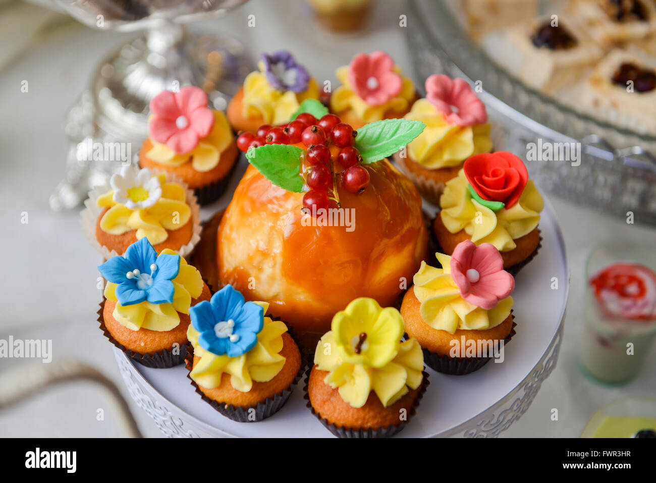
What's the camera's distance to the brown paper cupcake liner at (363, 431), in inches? About 20.9 inches.
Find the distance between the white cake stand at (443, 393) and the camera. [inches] About 22.1 inches.
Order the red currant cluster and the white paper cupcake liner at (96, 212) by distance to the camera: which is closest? The red currant cluster.
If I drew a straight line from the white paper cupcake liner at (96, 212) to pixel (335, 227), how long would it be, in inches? About 6.3 inches.
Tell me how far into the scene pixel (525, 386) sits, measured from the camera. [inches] About 22.2 inches.
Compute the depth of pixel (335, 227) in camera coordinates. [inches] About 21.9 inches.
